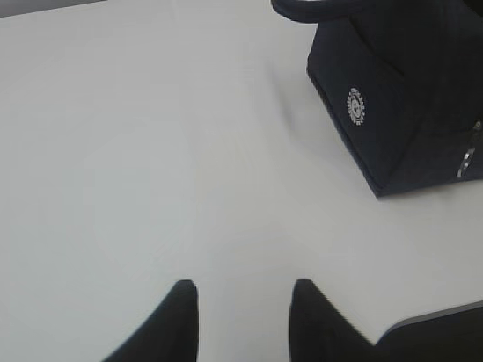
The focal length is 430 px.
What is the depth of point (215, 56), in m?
0.563
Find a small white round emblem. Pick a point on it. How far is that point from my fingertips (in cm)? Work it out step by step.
Where the fingertips would meet: pixel (244, 324), depth ≈ 12.0 cm
Small white round emblem: pixel (356, 104), depth ≈ 41.8 cm
Forward = object depth - fingertip depth = 41.8 - 12.0 = 29.8 cm
Right of the fingertips ≈ 11.5 cm
Down from the fingertips ≈ -12.4 cm
Distance = √(forward² + right² + down²) = √(29.8² + 11.5² + (-12.4)²) = 34.3 cm
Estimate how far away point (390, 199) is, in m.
0.423
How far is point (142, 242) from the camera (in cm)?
39.8
